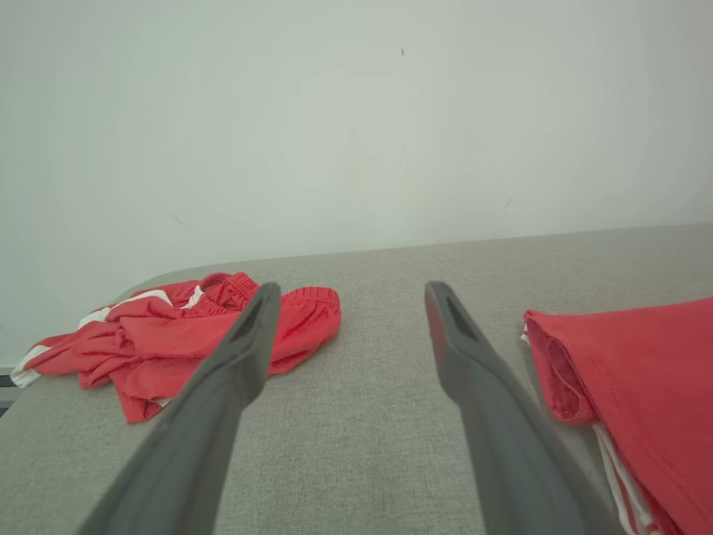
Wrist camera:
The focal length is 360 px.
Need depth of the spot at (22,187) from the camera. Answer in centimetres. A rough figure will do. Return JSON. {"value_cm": 61}
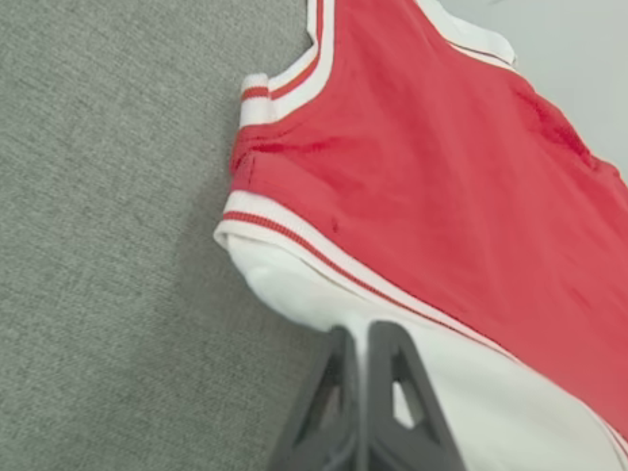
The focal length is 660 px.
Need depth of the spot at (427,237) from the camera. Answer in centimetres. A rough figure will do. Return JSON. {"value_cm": 27}
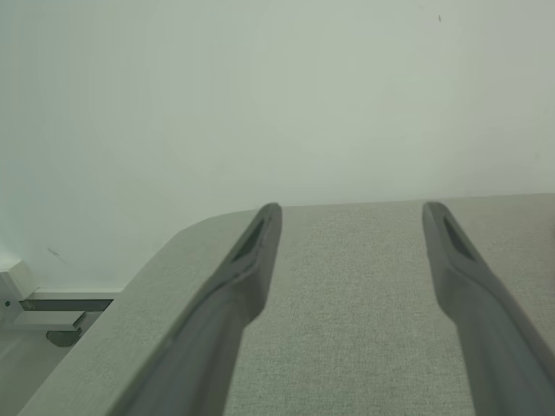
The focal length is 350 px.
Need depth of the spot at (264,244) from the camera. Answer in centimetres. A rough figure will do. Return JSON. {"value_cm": 10}
